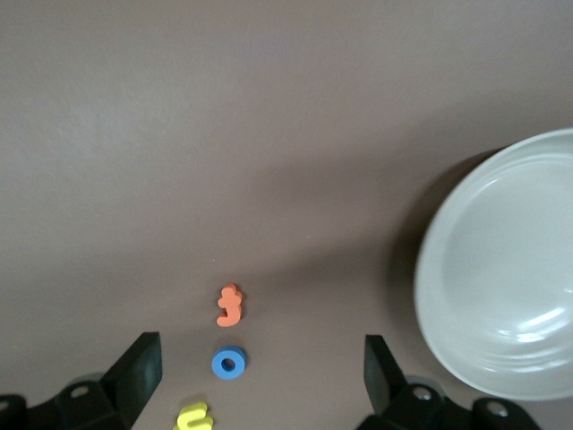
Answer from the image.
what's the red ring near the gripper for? The ring near the gripper is actually blue, and nothing in the photo shows what it's for.
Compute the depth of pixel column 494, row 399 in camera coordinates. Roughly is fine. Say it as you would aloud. ten centimetres
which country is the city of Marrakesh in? Marrakesh is in Morocco.
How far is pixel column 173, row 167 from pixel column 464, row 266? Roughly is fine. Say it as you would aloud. twenty-two centimetres
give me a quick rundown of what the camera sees The camera is looking at a plain grey-brown surface with a shiny white dish partly cut off at the right edge. Three small colourful pieces, one orange, one blue and one yellow, sit in a rough column toward the bottom. Two black gripper fingers poke in from the bottom corners.
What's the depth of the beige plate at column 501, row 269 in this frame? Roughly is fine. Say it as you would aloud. twenty-six centimetres
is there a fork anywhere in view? No, I don't see a fork in the photo.
